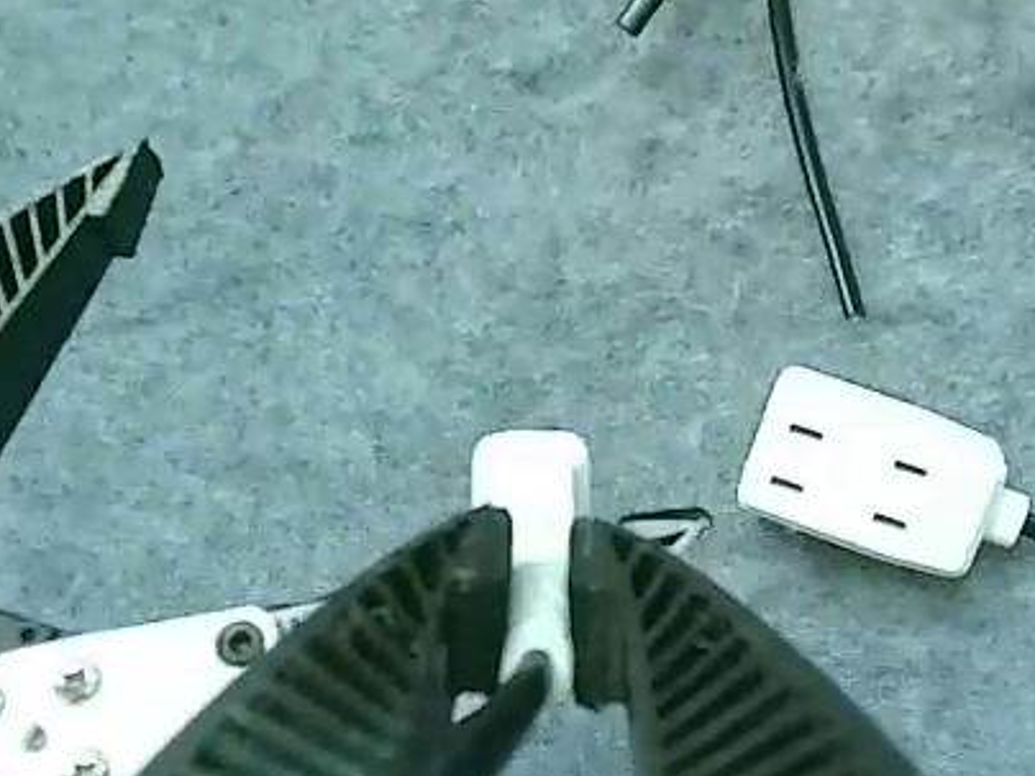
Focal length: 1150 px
Input: the white outlet block how wide
Output: I'd estimate 3.1 centimeters.
Input: What's the overall length of the white outlet block?
Output: 5.6 centimeters end to end.
Input: Need the closer of the small white plug and the white outlet block to the camera.
Output: The small white plug is closer to the camera.
